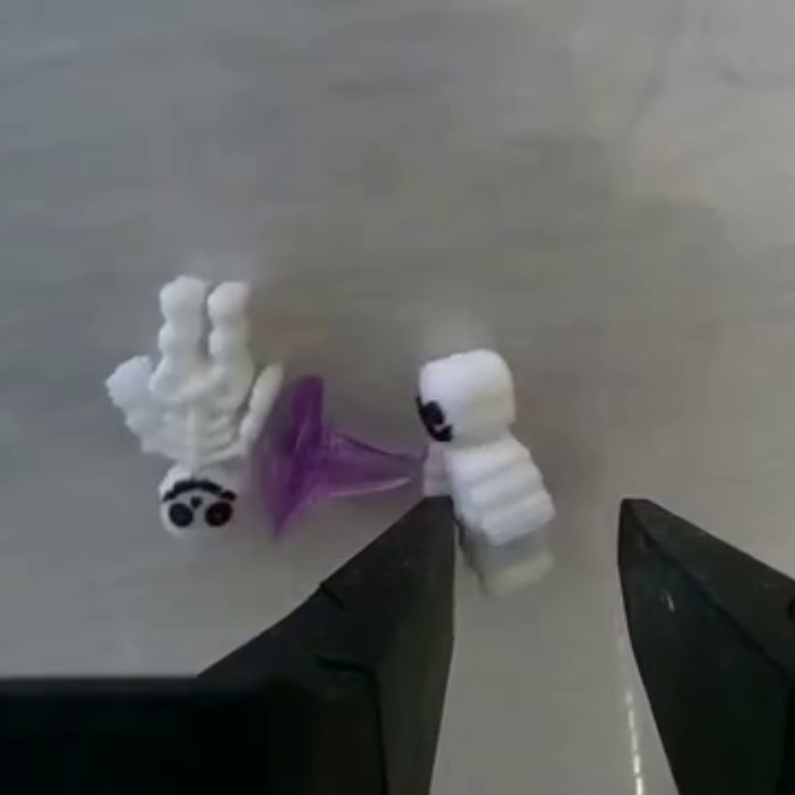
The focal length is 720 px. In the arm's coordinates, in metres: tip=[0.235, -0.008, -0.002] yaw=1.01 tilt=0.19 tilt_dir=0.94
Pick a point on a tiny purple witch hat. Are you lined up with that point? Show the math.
Tiny purple witch hat: at (319, 464)
Where the gripper would land: (540, 528)
Offset right in the image ≈ -0.033 m
Offset up in the image ≈ 0.013 m
Image right, in the arm's axes = (cos(yaw), sin(yaw)) = (cos(1.01), sin(1.01)) = (0.532, 0.847)
Image up, in the arm's axes = (-sin(yaw), cos(yaw)) = (-0.847, 0.532)
Move = offset right × image right + offset up × image up = -0.033 × (0.532, 0.847) + 0.013 × (-0.847, 0.532) = (-0.029, -0.021) m
Target = tip + move = (0.235, -0.008) + (-0.029, -0.021) = (0.206, -0.029) m
Distance to move = √((-0.029)² + (-0.021)²) = 0.036 m
Lined up (within 0.02 m)? 0.036 ≥ 0.02, so no
